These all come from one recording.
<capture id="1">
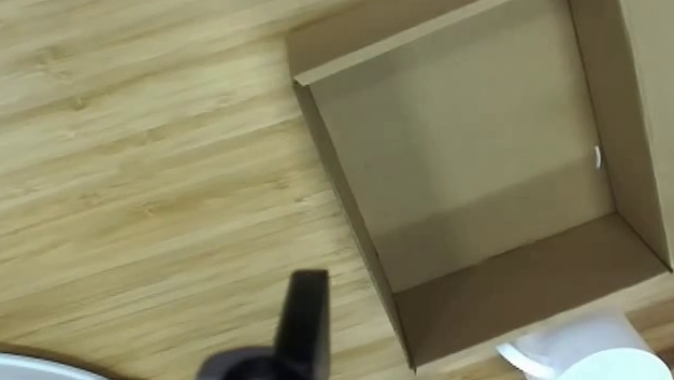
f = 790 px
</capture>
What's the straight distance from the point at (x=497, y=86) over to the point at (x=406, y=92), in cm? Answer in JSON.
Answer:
{"result_cm": 5.0}
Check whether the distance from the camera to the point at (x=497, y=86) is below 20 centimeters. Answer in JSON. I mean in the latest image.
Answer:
{"result": false}
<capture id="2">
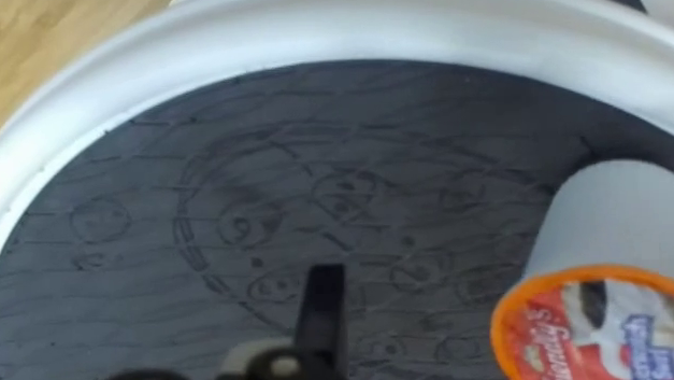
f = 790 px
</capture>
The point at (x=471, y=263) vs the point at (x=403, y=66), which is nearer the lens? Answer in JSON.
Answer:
{"result": "point at (x=403, y=66)"}
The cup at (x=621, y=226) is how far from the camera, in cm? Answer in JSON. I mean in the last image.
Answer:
{"result_cm": 15.3}
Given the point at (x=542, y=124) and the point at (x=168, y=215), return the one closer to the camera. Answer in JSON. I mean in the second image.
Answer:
{"result": "point at (x=542, y=124)"}
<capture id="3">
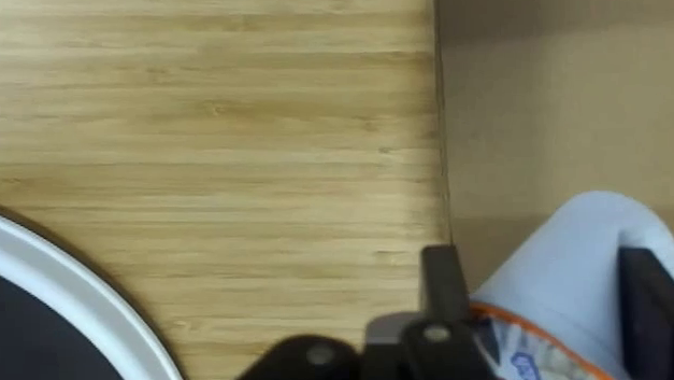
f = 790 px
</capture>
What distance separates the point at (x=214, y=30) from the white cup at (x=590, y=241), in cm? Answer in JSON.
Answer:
{"result_cm": 23.3}
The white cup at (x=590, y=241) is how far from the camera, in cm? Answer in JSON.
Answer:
{"result_cm": 17.3}
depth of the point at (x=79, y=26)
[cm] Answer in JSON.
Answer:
{"result_cm": 36.6}
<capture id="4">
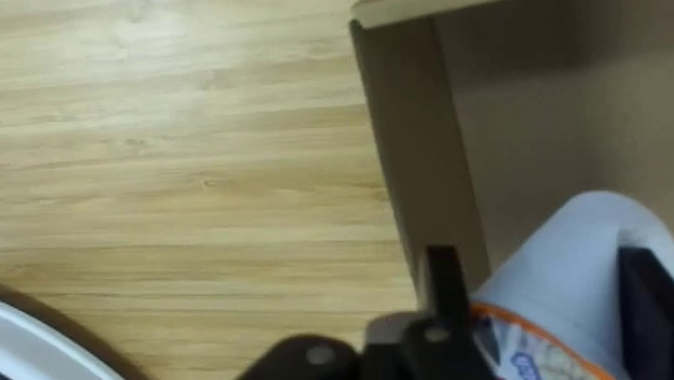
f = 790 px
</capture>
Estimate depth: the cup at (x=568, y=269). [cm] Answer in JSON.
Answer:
{"result_cm": 16.4}
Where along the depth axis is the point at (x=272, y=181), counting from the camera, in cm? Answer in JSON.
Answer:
{"result_cm": 30.0}
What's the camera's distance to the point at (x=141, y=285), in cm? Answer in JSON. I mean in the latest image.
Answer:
{"result_cm": 34.3}
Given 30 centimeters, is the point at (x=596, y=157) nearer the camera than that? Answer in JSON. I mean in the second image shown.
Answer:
{"result": true}
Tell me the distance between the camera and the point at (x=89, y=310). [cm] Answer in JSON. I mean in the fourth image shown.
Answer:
{"result_cm": 35.8}
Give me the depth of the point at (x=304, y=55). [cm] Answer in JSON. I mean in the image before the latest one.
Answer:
{"result_cm": 36.0}
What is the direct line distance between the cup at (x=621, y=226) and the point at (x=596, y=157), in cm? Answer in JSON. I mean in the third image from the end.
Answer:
{"result_cm": 3.3}
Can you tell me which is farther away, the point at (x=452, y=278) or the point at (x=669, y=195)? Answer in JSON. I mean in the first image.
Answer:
{"result": "point at (x=452, y=278)"}
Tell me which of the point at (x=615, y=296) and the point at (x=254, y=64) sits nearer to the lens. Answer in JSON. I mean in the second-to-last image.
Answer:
{"result": "point at (x=615, y=296)"}
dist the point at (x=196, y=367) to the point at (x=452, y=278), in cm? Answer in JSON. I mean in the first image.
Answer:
{"result_cm": 16.3}
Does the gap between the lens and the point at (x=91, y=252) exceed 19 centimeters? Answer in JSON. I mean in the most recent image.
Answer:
{"result": true}
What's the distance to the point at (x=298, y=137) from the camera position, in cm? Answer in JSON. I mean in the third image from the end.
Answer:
{"result_cm": 19.1}
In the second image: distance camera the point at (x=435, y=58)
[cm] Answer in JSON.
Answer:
{"result_cm": 16.9}
